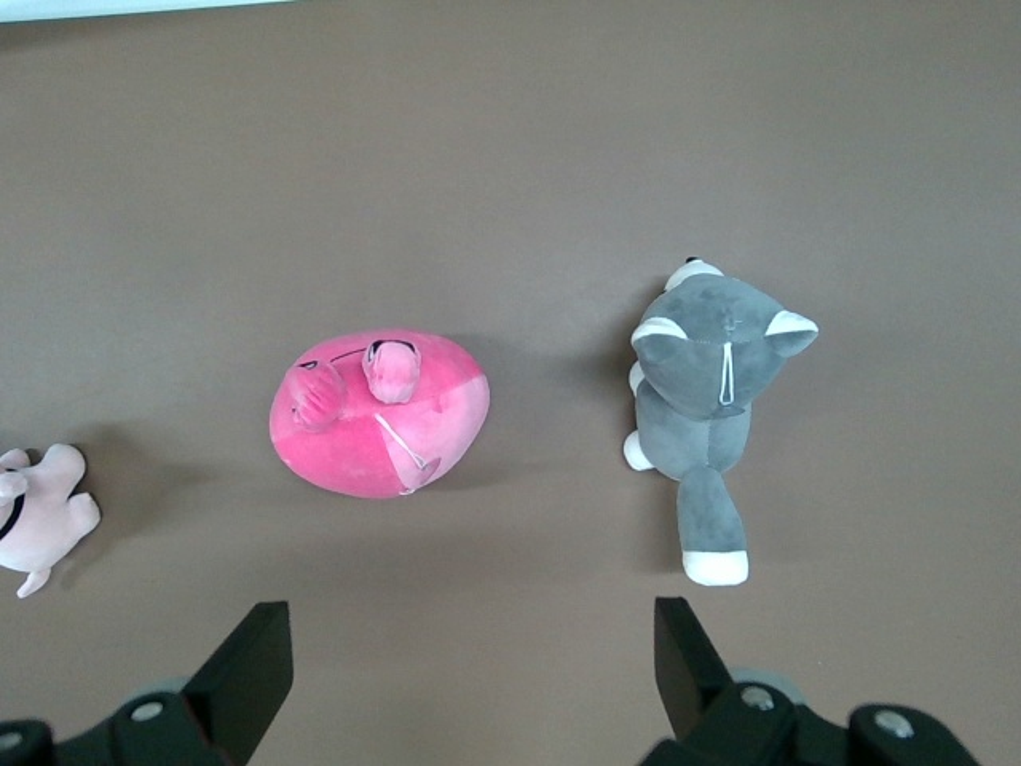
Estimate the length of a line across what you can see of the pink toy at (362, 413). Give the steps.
Real size ≈ 18.0 cm
Edge pixels: (272, 413), (487, 413)
Apparent size = 487 − 272 = 215 px
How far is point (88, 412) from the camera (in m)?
0.630
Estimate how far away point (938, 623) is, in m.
0.613
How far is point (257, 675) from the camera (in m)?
0.130
